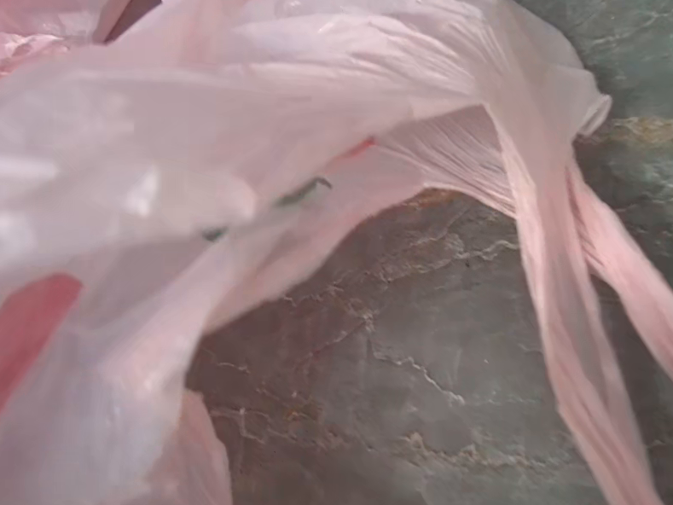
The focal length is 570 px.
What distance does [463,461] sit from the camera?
19.0cm

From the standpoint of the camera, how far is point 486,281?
0.204m

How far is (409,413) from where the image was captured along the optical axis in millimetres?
213

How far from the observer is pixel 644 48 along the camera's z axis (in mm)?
184

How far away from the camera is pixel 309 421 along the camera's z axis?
249 mm

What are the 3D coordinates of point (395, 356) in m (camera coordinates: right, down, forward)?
(0.025, 0.038, 0.225)

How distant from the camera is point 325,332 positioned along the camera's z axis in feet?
0.845

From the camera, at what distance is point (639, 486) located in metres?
0.143

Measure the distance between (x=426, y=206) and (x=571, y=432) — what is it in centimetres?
10.4

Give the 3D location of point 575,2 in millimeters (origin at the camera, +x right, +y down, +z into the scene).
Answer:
(94, -92, 211)

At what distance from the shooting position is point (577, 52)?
0.669ft

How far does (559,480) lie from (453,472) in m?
0.039

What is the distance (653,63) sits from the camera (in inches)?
7.09

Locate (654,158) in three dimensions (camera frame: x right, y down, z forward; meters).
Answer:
(0.104, -0.029, 0.170)
